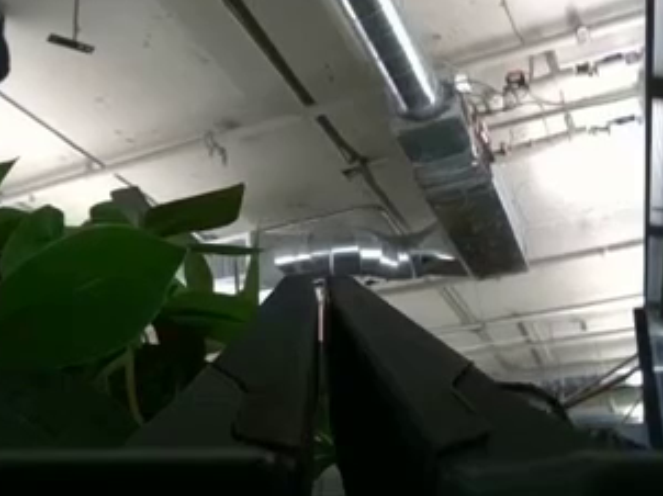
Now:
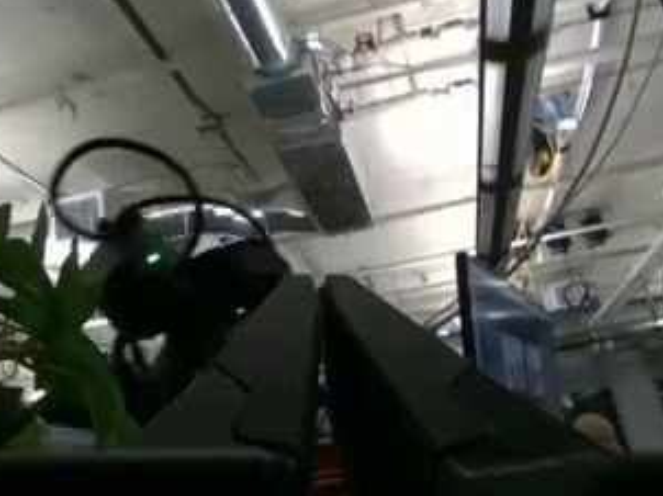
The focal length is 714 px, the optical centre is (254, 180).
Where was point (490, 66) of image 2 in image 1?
[657, 101]
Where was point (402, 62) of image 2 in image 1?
[557, 100]
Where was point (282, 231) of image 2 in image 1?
[429, 275]
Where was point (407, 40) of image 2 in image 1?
[561, 78]
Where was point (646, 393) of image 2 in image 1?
out of view
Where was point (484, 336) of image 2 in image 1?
out of view
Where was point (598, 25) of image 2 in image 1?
out of view
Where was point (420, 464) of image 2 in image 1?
on the gripper
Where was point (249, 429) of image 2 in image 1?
on the gripper
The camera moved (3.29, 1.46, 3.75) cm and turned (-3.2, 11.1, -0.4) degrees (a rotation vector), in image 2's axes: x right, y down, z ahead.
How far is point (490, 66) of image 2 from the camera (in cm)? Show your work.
Match in image 1: (657, 101)
Lens distortion: small
Corrected for the turn = (657, 101) rotated by (3.2, -11.1, 0.4) degrees = (493, 71)
Parallax in y = 71 − 66 = 5 px, too small to triangulate
Depth ≈ 226.1 cm
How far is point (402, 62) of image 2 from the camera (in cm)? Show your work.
Match in image 1: (557, 100)
Lens distortion: small
Corrected for the turn = (557, 100) rotated by (3.2, -11.1, 0.4) degrees = (407, 67)
Parallax in x = 407 − 402 = 5 px, too small to triangulate
Depth ≈ 313.3 cm
